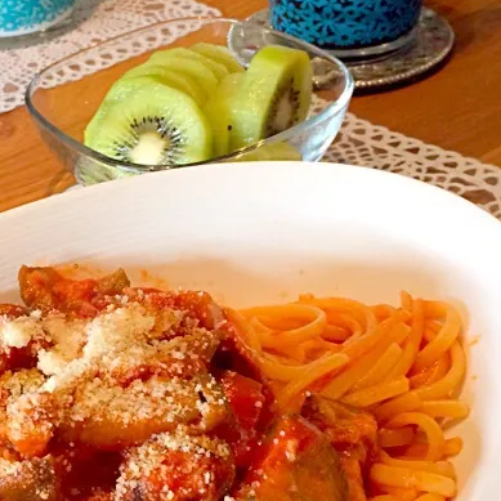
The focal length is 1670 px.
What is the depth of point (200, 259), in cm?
55.1
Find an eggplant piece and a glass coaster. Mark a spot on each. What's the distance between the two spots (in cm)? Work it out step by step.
Eggplant piece: at (142, 411), depth ≈ 47.0 cm
Glass coaster: at (396, 57), depth ≈ 69.5 cm
Offset across the image ≈ 17.3 cm
Depth offset = 69.5 - 47.0 = 22.5 cm
Straight-line distance = √(offset across the image² + depth offset²) = √(17.3² + 22.5²) = 28.4 cm
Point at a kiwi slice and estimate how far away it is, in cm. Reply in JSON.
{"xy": [150, 125], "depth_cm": 60.5}
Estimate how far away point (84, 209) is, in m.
0.549
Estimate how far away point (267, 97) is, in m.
0.595
